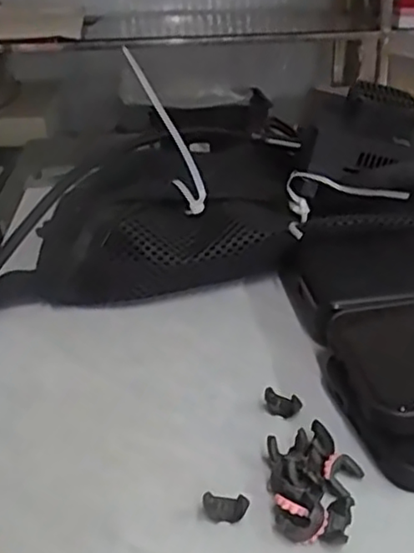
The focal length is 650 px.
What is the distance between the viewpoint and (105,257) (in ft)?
1.14

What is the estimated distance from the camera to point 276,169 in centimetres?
39.5

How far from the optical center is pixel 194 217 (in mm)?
360

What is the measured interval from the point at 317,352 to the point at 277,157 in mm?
139

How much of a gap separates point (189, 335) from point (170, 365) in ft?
0.09

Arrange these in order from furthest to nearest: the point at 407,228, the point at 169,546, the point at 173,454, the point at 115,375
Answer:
the point at 407,228 → the point at 115,375 → the point at 173,454 → the point at 169,546

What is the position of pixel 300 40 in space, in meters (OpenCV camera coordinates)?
(0.337, -0.837, 2.344)

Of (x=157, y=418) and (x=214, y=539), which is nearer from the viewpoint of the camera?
(x=214, y=539)

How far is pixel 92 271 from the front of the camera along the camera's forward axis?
349mm

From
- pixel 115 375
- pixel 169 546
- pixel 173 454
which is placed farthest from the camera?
pixel 115 375

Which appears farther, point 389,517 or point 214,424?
point 214,424

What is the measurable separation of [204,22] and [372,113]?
8.517 feet

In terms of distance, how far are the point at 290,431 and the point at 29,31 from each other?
2.60 metres

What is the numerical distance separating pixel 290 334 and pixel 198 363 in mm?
49

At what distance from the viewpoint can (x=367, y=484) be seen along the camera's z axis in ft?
0.76

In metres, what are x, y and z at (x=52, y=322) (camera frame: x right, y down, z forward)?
(-0.079, 0.024, 0.346)

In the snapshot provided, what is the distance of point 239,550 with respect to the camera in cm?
21.3

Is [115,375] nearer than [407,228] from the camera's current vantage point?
Yes

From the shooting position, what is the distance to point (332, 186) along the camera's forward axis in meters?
0.38

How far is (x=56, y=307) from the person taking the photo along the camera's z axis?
0.36 m

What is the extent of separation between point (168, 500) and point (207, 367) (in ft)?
0.28

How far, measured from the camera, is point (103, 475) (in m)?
0.25

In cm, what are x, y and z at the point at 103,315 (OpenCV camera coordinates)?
(-5.4, 2.1, 34.8)
